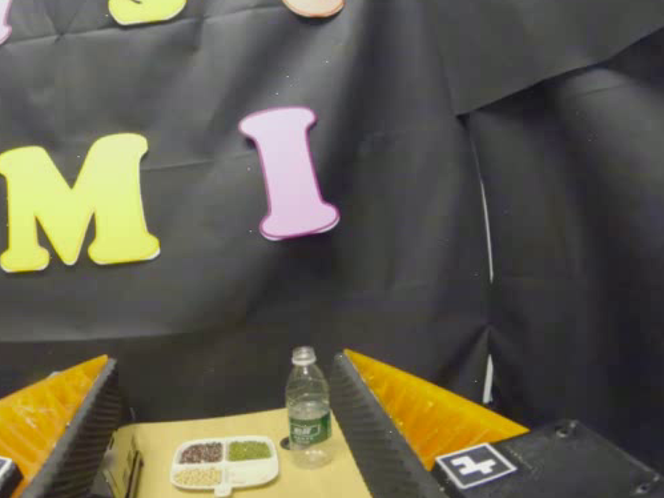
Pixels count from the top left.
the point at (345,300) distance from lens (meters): 0.913
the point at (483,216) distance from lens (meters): 0.976
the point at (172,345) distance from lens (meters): 0.802
